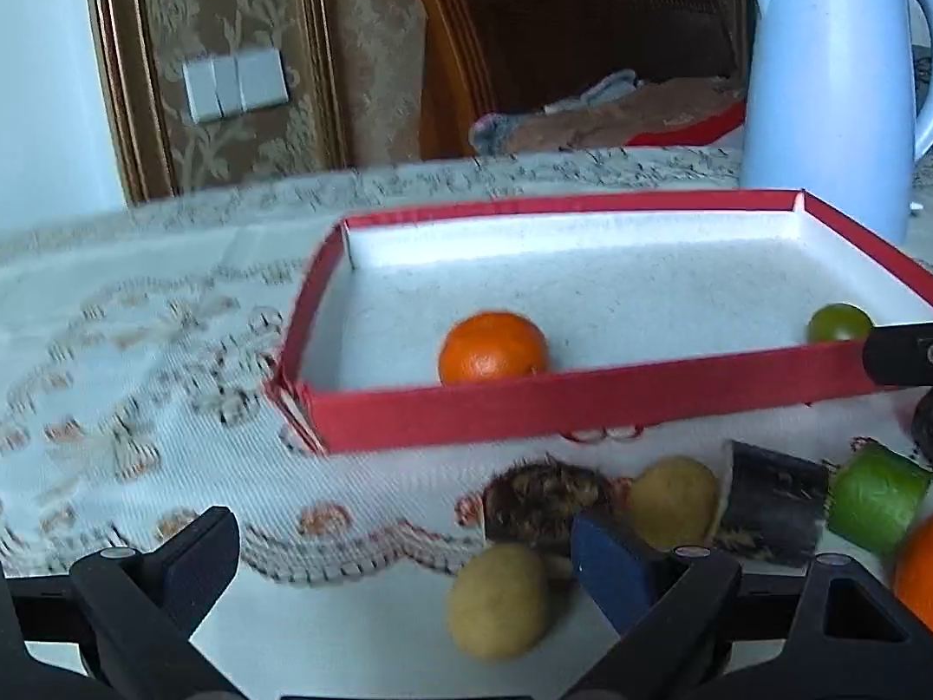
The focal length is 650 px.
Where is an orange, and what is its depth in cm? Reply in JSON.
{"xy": [492, 345], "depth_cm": 24.0}
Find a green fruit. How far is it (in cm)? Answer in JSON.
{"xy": [834, 322], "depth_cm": 23.6}
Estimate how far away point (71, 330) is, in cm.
37.6
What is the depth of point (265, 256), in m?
0.45
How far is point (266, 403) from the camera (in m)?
0.28
